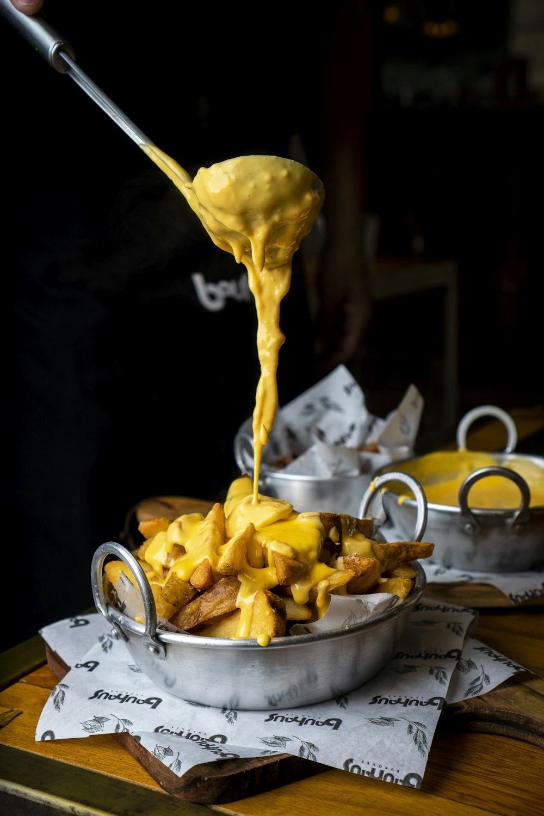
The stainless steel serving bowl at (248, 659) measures 16 cm across.
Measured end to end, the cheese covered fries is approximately 19 cm.
